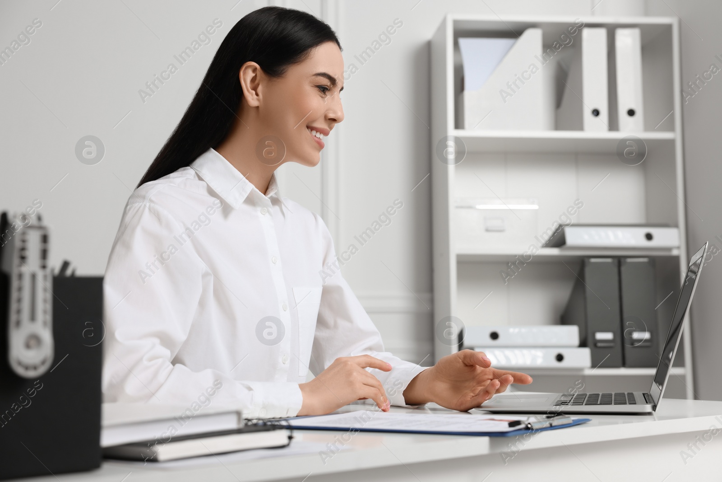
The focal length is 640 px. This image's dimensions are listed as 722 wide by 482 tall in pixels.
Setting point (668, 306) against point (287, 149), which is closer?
point (287, 149)

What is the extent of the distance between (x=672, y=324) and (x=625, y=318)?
3.81 feet

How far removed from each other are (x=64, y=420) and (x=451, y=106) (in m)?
1.99

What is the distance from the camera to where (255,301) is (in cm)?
120

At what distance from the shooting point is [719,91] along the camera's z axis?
2193mm

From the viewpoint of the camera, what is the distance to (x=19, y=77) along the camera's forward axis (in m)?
2.27

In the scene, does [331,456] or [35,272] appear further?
[331,456]

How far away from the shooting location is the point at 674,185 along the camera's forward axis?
2375 mm

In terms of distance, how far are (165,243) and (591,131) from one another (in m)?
1.77

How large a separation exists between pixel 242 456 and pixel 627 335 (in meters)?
1.97

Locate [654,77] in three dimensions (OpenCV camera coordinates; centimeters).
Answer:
(117, -65, 257)

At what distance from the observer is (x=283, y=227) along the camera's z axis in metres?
1.39

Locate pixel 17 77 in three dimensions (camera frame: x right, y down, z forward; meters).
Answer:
(-1.21, -0.58, 2.27)

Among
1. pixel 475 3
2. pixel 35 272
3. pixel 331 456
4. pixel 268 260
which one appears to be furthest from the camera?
pixel 475 3

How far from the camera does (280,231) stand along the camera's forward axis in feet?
4.52

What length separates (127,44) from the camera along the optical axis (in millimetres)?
2352

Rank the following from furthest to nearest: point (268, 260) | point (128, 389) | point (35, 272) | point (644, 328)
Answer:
point (644, 328)
point (268, 260)
point (128, 389)
point (35, 272)

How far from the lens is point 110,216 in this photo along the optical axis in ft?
7.46

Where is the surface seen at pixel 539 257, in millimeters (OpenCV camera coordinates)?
(664, 62, 2391)

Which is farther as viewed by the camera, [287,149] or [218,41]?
[218,41]

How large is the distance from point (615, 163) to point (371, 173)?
0.99 m

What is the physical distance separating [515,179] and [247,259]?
1.57 m

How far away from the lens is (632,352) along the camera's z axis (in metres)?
2.20
